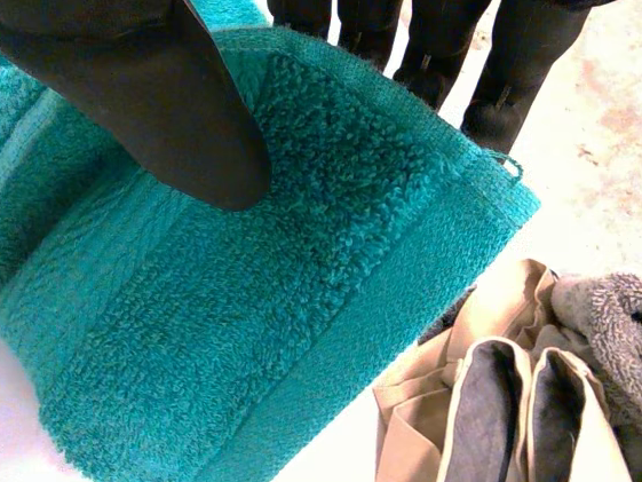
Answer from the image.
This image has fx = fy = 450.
range to the spot at column 535, row 384 = 237 millimetres
the spot at column 484, row 294 vs the spot at column 560, row 373 nearer camera = The spot at column 560, row 373
true distance the spot at column 535, row 384 to the spot at column 475, row 372 = 30 millimetres
measured distance the spot at column 484, row 294 to the spot at column 597, row 472 = 136 millimetres
the spot at column 560, row 373 ↔ the spot at column 465, row 386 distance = 53 millimetres
measured depth of the spot at column 597, row 472 = 204 millimetres
